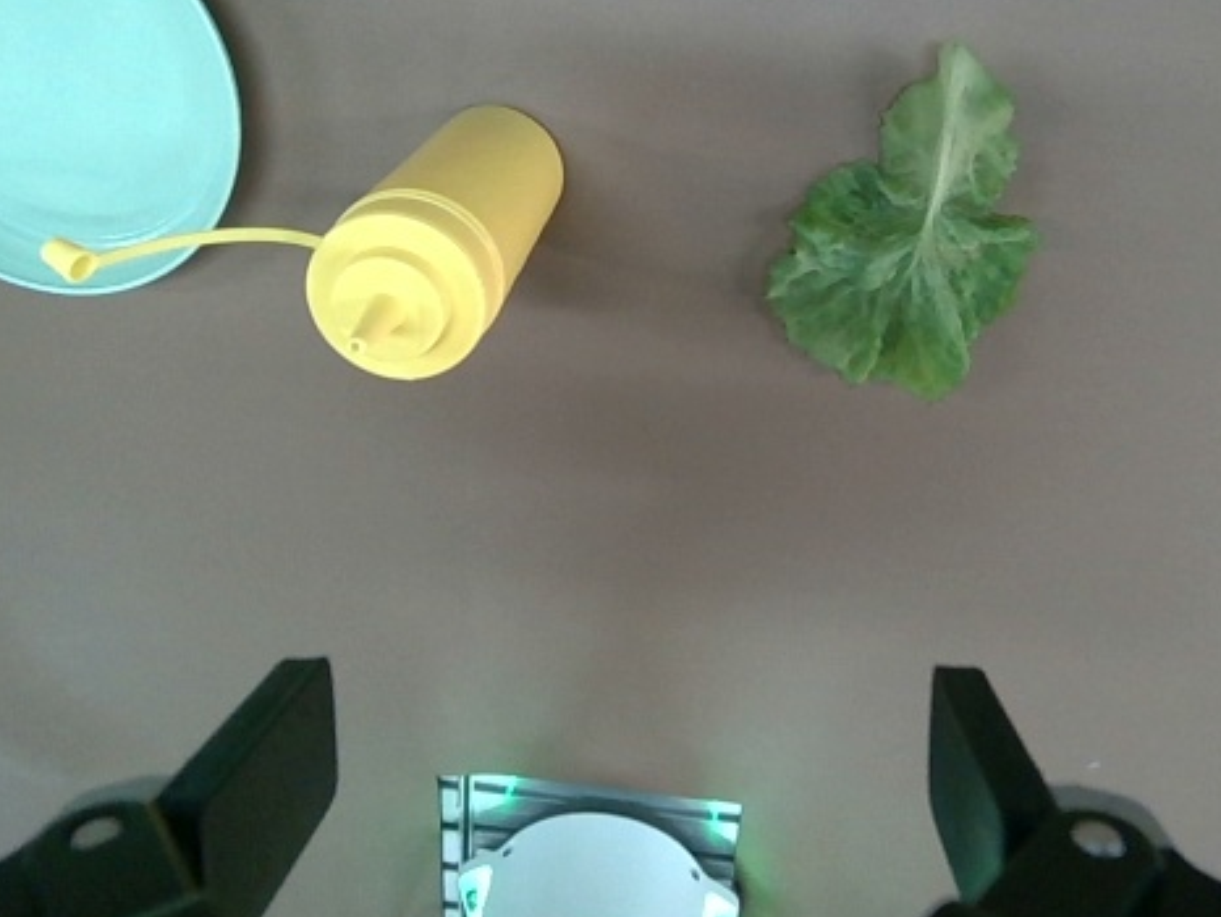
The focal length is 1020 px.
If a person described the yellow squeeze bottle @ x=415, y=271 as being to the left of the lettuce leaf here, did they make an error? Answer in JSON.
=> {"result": "no"}
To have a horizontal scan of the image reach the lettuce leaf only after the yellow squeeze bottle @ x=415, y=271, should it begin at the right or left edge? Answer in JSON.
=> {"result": "left"}
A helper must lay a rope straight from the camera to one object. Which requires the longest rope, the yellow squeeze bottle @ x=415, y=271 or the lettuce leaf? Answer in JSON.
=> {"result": "the lettuce leaf"}
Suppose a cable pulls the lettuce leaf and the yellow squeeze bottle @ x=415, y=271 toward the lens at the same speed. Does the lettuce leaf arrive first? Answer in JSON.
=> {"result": "no"}
